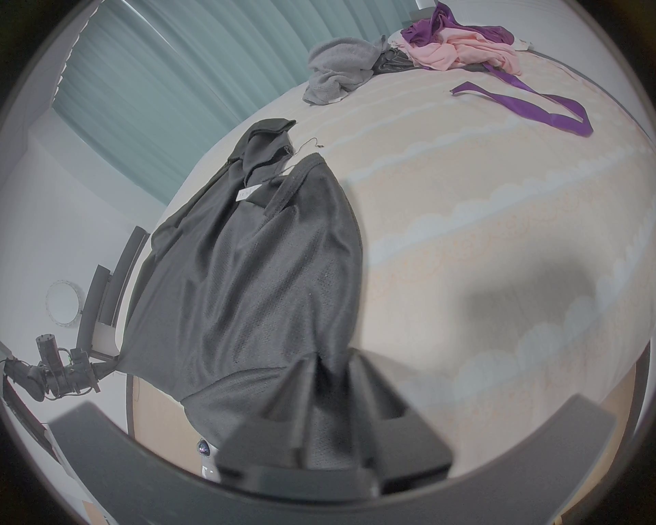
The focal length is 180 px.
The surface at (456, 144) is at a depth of 105 mm.
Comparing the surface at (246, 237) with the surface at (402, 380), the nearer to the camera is the surface at (402, 380).
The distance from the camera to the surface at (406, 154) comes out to 123 mm.
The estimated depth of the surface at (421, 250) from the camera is 87 mm.
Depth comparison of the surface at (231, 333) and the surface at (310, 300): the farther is the surface at (231, 333).
